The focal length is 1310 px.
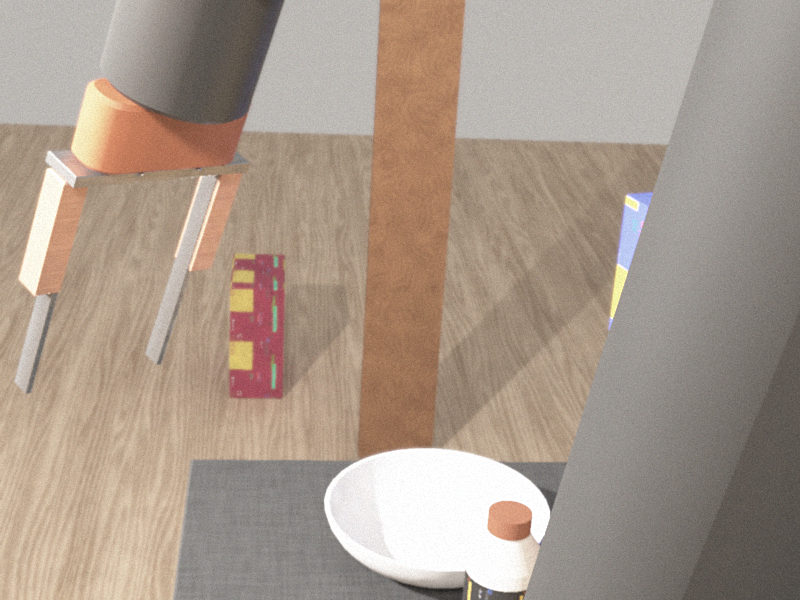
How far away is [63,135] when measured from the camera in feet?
16.926

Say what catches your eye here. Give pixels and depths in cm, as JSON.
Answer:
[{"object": "bottle", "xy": [502, 554], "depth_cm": 85.7}]

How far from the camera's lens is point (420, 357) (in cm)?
288.2

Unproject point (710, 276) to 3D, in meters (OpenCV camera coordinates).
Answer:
(0.068, -0.005, 0.287)

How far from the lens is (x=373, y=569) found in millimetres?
946

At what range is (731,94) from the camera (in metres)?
0.275

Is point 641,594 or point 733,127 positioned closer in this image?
point 733,127

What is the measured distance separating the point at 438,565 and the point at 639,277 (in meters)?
0.705

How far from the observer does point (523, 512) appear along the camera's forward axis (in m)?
0.865

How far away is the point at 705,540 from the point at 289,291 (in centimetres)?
355.0

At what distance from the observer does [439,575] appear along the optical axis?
0.919 meters

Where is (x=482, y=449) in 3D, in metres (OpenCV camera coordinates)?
(0.192, 0.348, 3.040)

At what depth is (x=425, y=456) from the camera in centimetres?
107.0

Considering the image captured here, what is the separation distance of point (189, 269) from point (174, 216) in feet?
12.344

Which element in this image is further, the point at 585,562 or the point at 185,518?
the point at 185,518

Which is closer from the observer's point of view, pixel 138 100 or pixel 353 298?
pixel 138 100

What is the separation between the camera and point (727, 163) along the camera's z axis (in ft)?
0.913

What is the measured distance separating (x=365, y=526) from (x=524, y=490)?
12.9 cm
